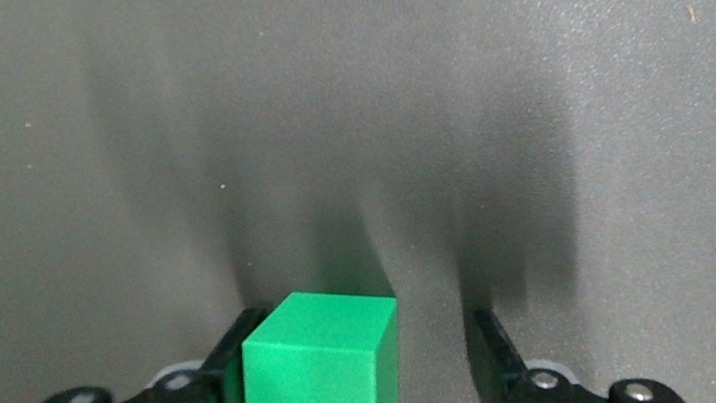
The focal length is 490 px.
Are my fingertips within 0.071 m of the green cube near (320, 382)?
yes
